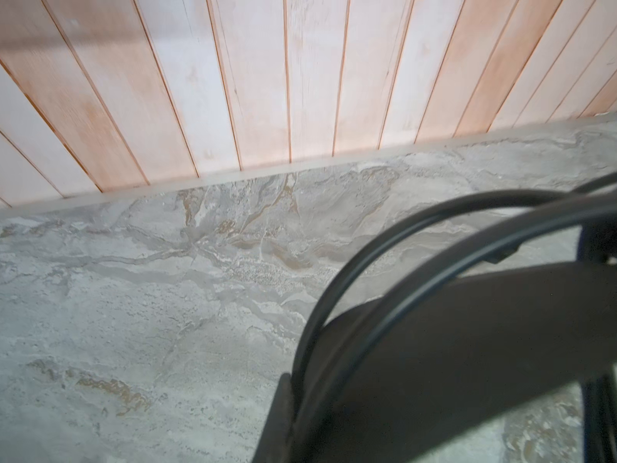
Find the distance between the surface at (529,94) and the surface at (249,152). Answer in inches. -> Approximately 17.7 inches.
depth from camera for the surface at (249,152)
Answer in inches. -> Approximately 15.0 inches.
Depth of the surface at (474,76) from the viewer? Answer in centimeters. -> Approximately 38.7 centimeters.
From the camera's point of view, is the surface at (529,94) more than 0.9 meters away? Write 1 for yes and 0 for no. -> 0
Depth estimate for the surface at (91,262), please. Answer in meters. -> Approximately 0.281 meters.
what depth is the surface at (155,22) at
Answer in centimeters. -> Approximately 25.3 centimeters.
